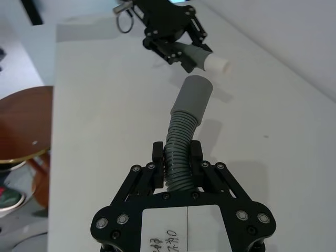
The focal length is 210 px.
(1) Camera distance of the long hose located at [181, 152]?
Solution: 16.3 cm
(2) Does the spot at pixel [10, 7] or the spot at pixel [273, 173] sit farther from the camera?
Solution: the spot at pixel [10, 7]
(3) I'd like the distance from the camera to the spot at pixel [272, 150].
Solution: 29.2 cm
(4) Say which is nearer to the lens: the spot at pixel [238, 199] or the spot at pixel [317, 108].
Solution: the spot at pixel [238, 199]
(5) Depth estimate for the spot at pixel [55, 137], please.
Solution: 34.9 cm
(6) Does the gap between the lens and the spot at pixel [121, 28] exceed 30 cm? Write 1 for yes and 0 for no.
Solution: 1
